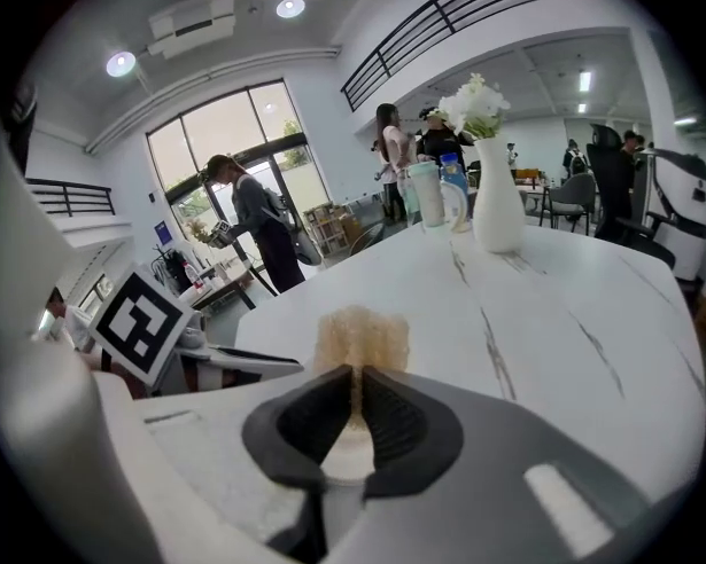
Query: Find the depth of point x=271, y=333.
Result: 0.31 m
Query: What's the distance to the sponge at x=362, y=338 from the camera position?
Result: 0.12 m
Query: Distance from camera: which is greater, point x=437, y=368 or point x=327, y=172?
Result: point x=327, y=172
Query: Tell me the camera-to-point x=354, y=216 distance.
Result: 3.67 m
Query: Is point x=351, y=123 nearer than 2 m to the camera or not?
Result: no
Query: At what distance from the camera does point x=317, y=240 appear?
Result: 3.06 m
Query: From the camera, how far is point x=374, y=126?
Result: 3.47 m
